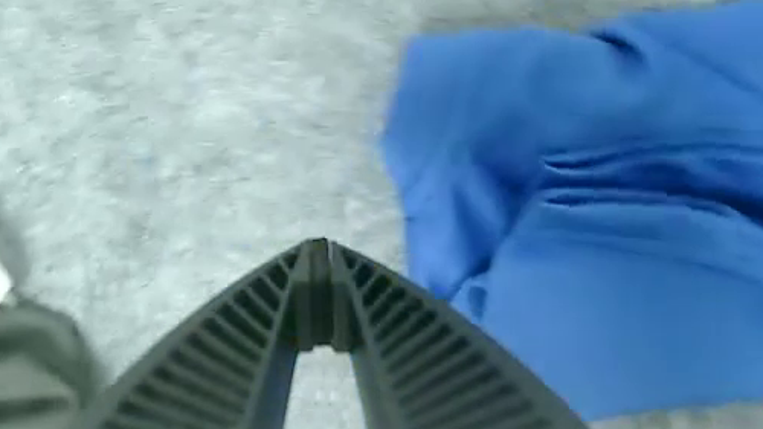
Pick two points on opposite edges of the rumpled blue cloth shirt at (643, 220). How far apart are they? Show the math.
Physical size ≈ 12.1 cm
Edge pixels: (616, 18), (668, 406)
Apparent size = √((668 - 616)² + (406 - 18)²) = 391 px
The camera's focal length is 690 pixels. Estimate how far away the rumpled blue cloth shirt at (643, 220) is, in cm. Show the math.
Distance from the camera = focal length × physical size / apparent size = 690 × 12.1 / 391 = 21.4 cm
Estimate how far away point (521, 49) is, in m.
0.202
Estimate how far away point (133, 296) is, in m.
0.239
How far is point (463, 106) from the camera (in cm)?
20.0
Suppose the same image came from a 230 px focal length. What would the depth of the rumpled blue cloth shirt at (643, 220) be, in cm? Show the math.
Distance from the camera = focal length × physical size / apparent size = 230 × 12.1 / 391 = 7.1 cm
